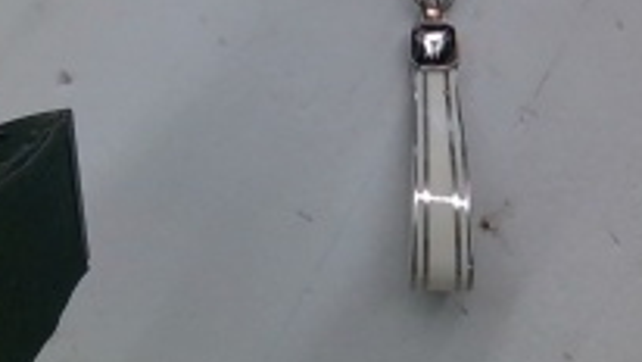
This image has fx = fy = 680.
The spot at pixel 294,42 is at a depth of 23.8 cm.
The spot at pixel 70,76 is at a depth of 24.1 cm.
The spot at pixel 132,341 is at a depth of 21.4 cm.
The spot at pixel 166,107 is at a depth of 23.5 cm.
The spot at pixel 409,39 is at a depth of 23.5 cm.
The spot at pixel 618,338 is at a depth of 20.4 cm.
